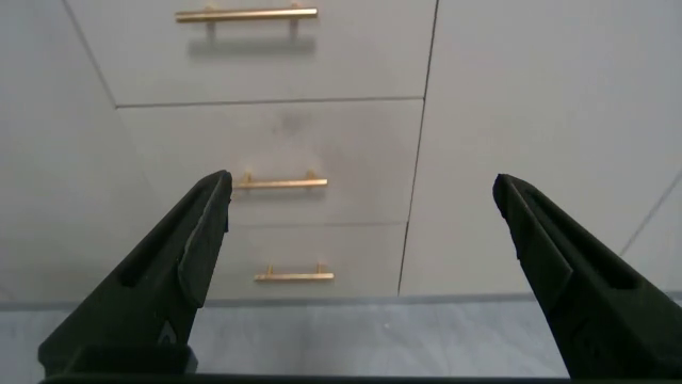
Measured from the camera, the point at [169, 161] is 20.0 in away.
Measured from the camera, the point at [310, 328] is 31.0 in away.
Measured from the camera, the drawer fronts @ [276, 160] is 20.0 in away.
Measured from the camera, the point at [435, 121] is 18.8 in away.
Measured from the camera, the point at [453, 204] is 23.1 in away.
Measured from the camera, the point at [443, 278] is 28.8 in away.
